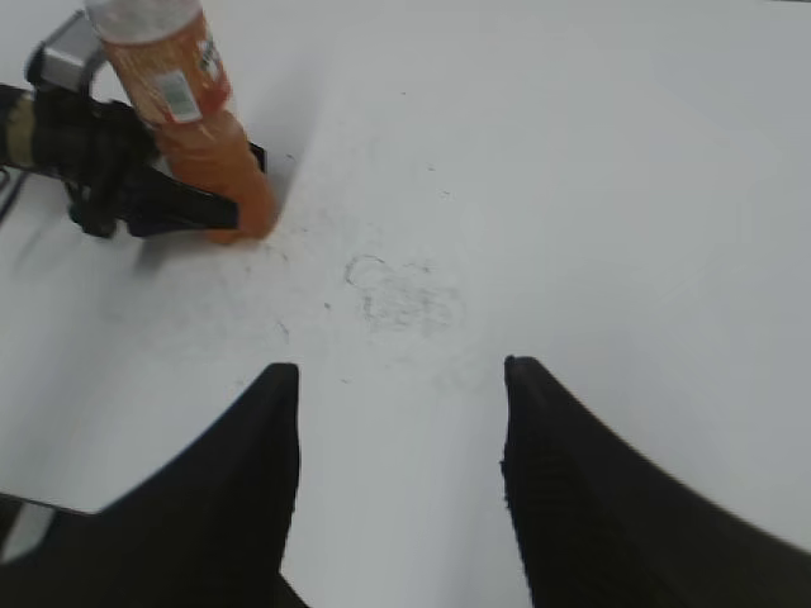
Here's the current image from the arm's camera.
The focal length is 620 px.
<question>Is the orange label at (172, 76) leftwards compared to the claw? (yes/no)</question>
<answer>yes</answer>
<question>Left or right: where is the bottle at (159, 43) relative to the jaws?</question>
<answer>left</answer>
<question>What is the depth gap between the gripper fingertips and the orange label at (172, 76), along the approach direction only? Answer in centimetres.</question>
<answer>26.7</answer>
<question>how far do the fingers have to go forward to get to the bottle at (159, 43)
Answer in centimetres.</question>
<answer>25.9</answer>
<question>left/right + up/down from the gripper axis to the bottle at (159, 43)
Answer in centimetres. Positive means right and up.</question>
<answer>-12.4, 5.0</answer>
